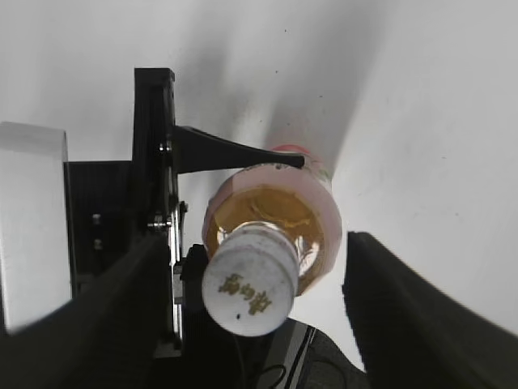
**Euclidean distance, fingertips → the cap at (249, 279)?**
Looks like 0.2 in.

